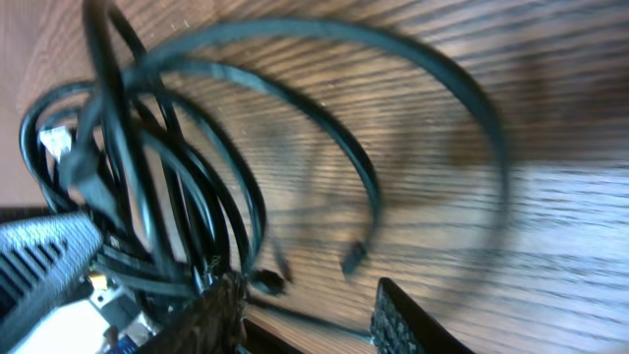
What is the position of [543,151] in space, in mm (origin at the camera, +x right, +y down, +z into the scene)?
(62, -6, 84)

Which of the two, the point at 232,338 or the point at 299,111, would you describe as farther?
the point at 299,111

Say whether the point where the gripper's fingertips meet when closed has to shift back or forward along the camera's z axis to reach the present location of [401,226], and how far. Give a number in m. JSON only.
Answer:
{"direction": "forward", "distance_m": 0.039}

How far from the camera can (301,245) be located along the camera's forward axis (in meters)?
0.198

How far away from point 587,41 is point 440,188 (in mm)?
56

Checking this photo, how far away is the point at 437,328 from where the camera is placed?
0.063 metres

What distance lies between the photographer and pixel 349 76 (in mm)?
109

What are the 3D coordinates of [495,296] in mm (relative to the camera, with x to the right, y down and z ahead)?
(71, 47, 123)

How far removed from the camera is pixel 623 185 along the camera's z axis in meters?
0.077

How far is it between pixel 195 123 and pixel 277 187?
0.068 m

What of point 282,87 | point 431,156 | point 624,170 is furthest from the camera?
point 282,87

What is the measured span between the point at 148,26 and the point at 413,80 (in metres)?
0.148

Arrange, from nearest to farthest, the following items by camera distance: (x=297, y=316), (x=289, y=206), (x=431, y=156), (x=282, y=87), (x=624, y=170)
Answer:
(x=624, y=170)
(x=431, y=156)
(x=282, y=87)
(x=289, y=206)
(x=297, y=316)

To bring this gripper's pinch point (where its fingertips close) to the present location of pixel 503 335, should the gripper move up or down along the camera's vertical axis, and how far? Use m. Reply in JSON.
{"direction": "down", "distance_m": 0.032}

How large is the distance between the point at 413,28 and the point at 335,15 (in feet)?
0.084

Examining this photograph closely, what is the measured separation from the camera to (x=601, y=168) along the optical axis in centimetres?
7.8

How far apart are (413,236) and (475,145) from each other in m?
0.051

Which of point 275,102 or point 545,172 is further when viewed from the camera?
point 275,102

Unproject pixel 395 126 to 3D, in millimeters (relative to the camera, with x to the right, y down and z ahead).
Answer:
(29, -17, 109)

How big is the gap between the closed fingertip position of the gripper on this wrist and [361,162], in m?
0.056

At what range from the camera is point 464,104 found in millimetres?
90

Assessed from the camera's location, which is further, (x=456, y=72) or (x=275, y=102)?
(x=275, y=102)

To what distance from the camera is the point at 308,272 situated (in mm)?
213

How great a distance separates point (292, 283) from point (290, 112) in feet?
0.490

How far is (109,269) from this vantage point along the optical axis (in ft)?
0.499

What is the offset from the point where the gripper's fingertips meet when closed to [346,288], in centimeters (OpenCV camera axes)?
(2.1, 3.4, 9.8)

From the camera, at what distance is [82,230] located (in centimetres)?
14.2
